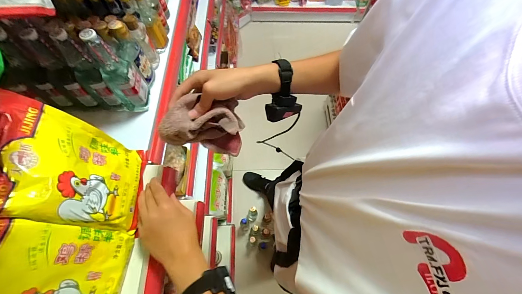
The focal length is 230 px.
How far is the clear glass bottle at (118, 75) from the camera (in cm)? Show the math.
Edge pixels: (88, 28), (145, 110)
Actual size ≈ 20.6 cm
Size in pixels = √((145 − 88)² + (110 − 28)²) = 100 px
Depth = focal length × actual size / size in pixels = 230 × 20.6 / 100 = 47.4 cm
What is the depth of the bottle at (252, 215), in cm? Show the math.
Edge pixels: (255, 206), (249, 222)
Actual size ≈ 10.1 cm
Size in pixels = √((255 − 249)² + (222 − 206)²) = 17 px
Depth = focal length × actual size / size in pixels = 230 × 10.1 / 17 = 136.6 cm
